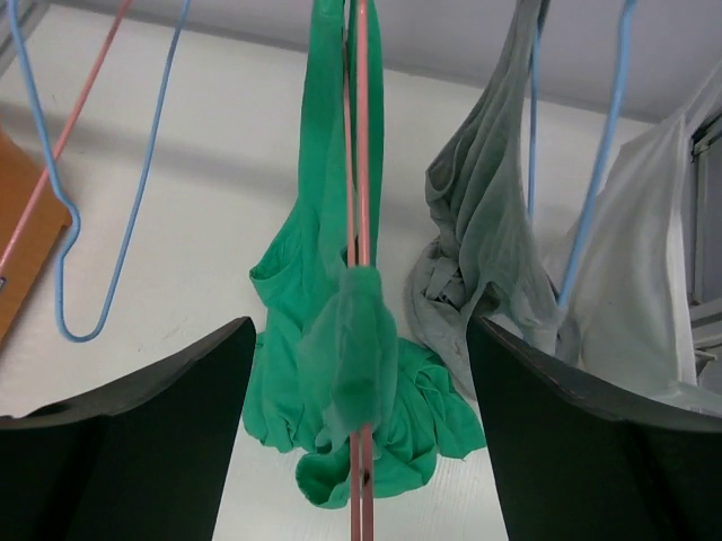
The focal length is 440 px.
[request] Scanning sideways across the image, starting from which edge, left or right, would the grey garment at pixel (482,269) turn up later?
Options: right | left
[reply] left
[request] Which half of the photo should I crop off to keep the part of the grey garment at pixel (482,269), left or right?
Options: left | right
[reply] left
